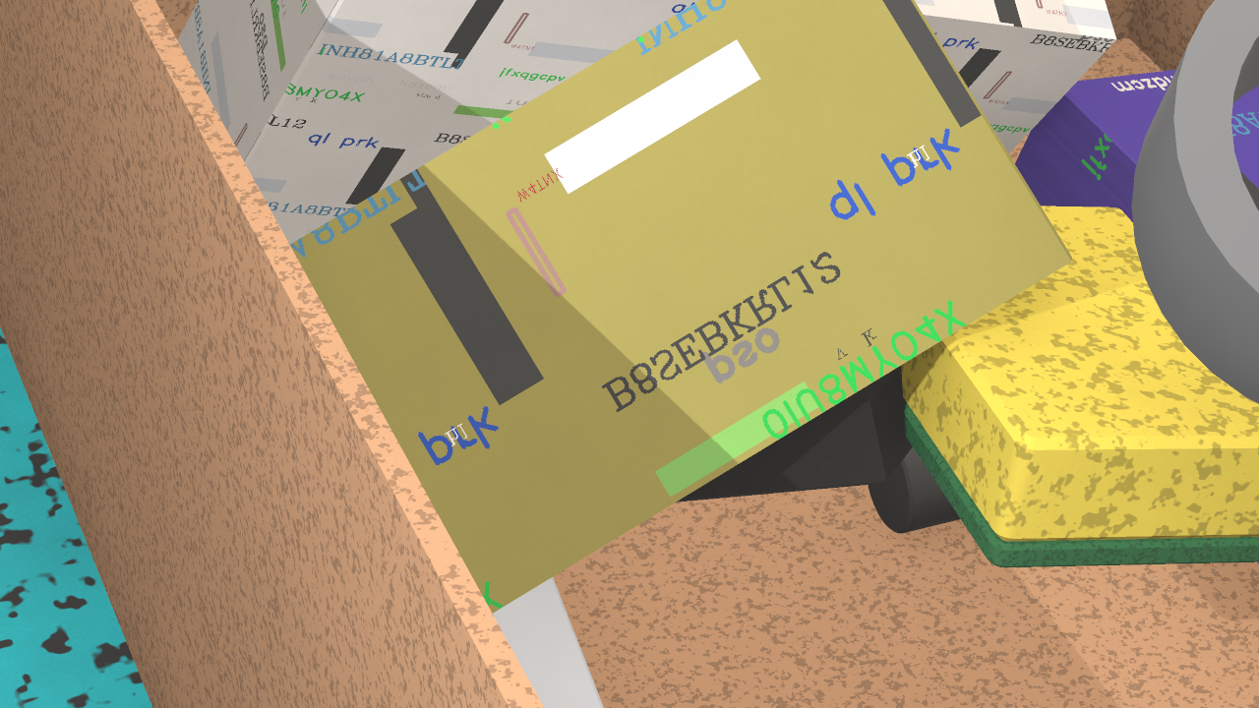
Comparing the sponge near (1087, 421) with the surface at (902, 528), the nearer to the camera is the sponge near (1087, 421).
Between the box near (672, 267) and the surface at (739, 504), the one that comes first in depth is the box near (672, 267).
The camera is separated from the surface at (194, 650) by 67.5 centimetres.
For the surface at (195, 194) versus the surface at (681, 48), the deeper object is the surface at (681, 48).
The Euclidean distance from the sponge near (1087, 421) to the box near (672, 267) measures 9.5 centimetres.
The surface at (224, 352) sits 57.5 centimetres from the camera.
